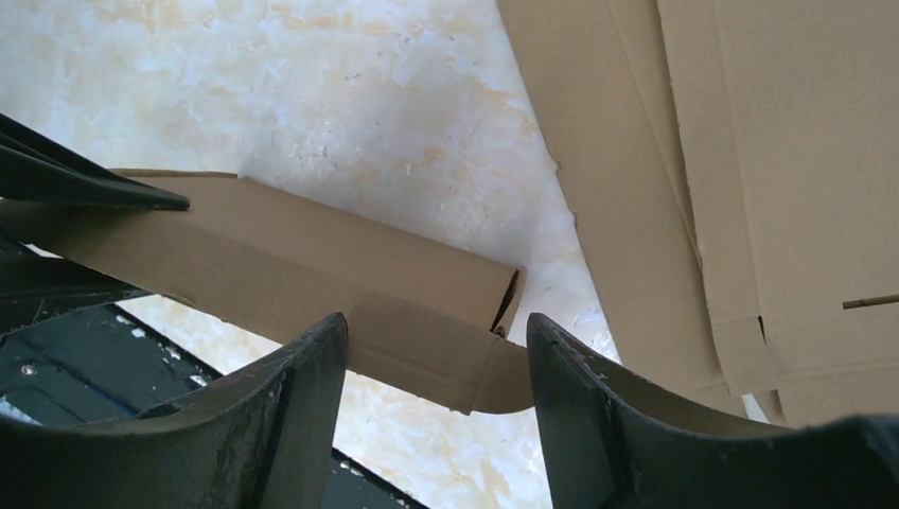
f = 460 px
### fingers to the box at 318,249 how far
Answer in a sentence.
The straight-line distance between the gripper tips and the box at 318,249 is 7.0 centimetres.

